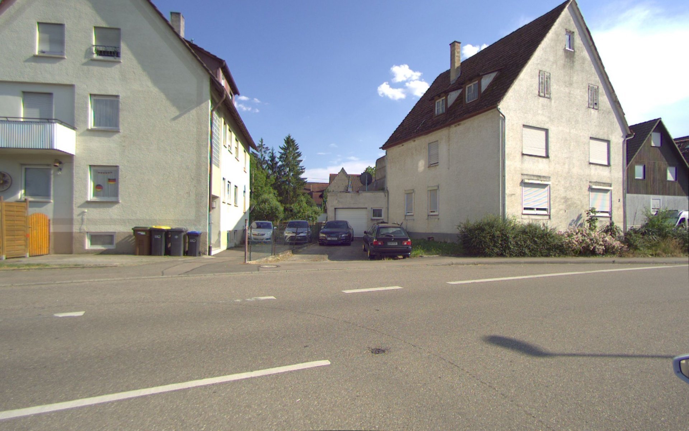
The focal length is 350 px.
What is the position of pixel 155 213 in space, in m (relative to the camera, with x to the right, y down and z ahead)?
(-7.62, -0.19, 14.07)

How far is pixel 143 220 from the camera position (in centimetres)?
1400

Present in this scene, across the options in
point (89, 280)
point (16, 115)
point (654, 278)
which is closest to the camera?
point (89, 280)

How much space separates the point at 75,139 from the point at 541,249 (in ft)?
63.6

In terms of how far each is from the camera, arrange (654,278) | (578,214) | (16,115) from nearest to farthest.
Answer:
(654,278)
(16,115)
(578,214)

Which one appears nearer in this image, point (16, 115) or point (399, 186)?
point (16, 115)

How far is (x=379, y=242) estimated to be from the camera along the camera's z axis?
1445cm

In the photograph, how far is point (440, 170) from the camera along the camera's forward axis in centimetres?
2006

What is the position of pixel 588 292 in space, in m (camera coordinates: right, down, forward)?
(5.02, 1.49, 7.35)

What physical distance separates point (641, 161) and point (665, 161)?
8.81ft

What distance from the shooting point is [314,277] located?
8840 mm

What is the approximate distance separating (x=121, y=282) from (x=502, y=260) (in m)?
12.0

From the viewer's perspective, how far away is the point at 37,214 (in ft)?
43.3

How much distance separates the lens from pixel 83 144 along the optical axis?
45.1 ft

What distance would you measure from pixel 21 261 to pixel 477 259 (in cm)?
1443

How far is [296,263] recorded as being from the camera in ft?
37.3

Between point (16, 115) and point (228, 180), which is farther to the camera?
point (228, 180)

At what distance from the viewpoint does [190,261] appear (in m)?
11.0

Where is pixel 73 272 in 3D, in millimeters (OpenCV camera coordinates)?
(-6693, 1287, 8653)

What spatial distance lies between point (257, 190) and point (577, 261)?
212 ft

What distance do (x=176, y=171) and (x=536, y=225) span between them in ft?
50.4

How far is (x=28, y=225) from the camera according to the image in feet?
41.8
